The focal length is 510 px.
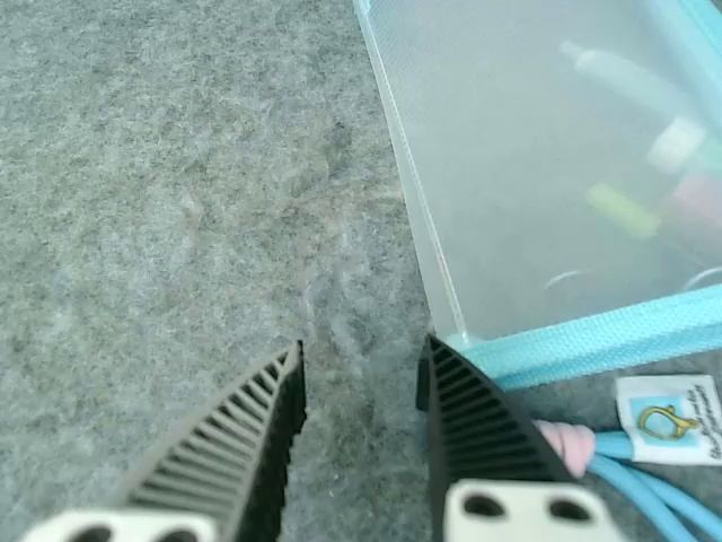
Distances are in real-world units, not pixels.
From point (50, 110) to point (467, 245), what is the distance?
166 millimetres

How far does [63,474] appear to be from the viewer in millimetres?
152

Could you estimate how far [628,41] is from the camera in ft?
0.606

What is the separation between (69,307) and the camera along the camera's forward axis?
0.168m

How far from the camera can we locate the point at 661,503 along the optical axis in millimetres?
127

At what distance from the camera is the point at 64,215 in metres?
0.180

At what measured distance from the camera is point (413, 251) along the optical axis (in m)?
0.166

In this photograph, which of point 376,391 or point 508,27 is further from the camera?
point 508,27

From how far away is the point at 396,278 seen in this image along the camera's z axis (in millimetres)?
163

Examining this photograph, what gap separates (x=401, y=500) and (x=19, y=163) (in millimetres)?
178

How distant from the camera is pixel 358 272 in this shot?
0.540 ft

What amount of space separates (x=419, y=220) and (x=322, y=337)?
0.164 feet

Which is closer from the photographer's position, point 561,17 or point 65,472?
point 65,472

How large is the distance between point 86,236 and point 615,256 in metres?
0.172

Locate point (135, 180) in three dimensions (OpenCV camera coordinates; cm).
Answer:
(-7.9, -3.1, 18.2)

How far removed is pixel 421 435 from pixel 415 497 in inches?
0.65

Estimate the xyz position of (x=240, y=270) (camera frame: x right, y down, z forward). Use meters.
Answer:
(-0.039, 0.001, 0.167)

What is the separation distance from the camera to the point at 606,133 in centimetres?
17.4

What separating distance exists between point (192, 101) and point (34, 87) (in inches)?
2.62

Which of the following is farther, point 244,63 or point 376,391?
point 244,63

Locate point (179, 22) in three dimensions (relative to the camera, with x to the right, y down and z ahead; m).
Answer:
(-0.072, -0.099, 0.206)
